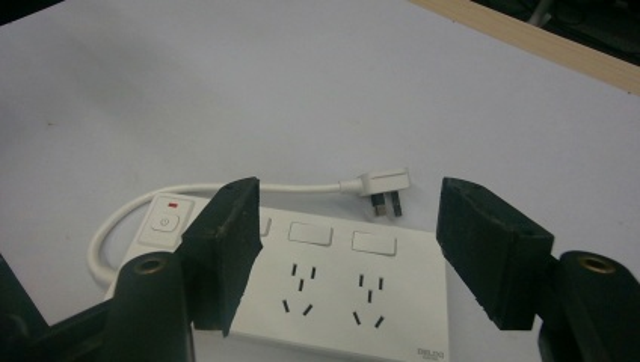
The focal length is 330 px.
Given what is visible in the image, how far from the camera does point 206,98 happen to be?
33.4 cm

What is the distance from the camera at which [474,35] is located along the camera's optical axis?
0.398m

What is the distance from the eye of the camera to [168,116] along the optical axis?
0.320 m

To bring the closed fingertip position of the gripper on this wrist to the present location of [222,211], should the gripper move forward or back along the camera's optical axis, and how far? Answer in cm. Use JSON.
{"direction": "back", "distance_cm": 3.3}

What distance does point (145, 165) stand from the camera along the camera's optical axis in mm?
289

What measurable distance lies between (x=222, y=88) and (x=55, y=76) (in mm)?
183

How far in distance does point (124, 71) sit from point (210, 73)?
9.4 cm

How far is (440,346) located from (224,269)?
173mm

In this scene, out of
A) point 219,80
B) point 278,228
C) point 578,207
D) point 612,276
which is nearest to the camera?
point 612,276

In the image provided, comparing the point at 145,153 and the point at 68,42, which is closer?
the point at 145,153

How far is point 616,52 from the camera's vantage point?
1.443 m

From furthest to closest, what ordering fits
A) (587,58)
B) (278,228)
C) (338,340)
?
1. (587,58)
2. (278,228)
3. (338,340)

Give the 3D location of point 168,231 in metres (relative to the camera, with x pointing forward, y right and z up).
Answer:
(0.228, -0.105, -0.036)

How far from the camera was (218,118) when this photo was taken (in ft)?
1.050

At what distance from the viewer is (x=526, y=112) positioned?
1.080 ft

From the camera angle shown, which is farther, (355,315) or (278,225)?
(278,225)

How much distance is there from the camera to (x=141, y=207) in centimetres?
26.6

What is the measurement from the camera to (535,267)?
68mm

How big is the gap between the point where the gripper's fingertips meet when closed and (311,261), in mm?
117

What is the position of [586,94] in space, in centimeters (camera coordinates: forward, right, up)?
(34.4, 28.2, 9.1)

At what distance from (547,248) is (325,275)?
0.160 meters

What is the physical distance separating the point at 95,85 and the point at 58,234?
6.74 inches

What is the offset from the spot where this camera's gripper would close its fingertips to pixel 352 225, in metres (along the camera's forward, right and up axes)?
(0.120, 0.015, -0.025)

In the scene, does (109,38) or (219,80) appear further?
(109,38)

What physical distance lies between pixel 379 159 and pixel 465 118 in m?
0.104

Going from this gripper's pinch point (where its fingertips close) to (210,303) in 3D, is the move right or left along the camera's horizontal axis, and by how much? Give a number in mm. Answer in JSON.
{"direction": "left", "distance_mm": 32}

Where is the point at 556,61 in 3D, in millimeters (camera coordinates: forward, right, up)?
(373, 271, 137)
